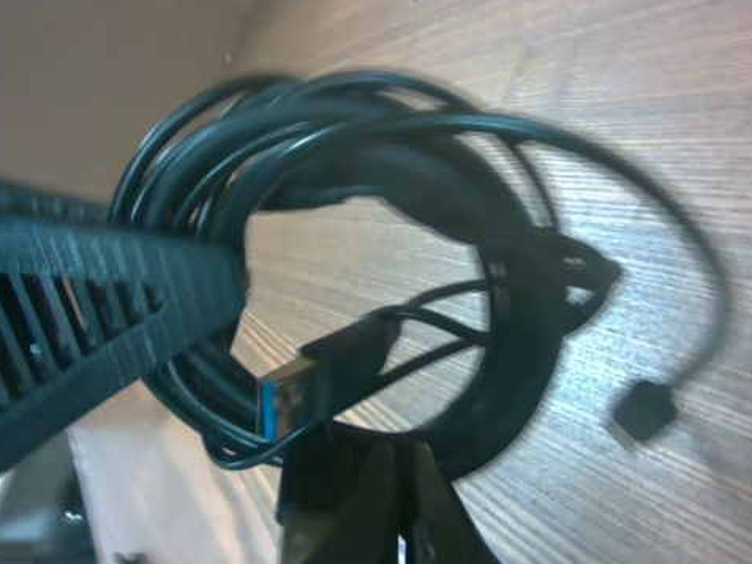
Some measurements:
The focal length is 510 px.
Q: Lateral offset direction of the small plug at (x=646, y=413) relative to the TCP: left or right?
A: Should be right.
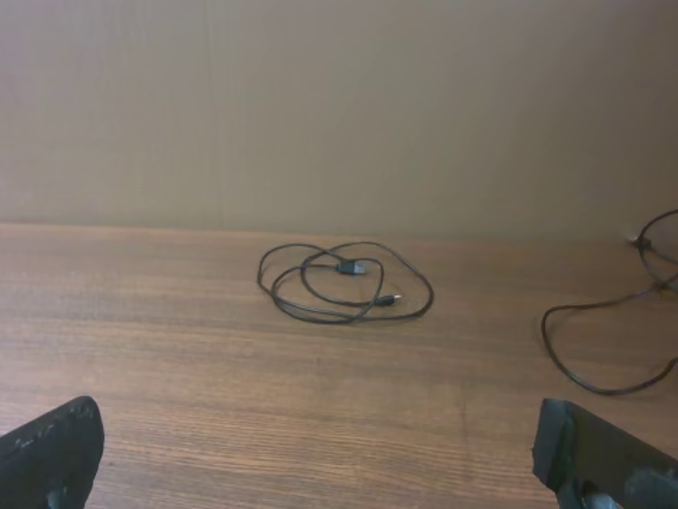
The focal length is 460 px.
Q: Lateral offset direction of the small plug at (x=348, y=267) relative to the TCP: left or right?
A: Should be right.
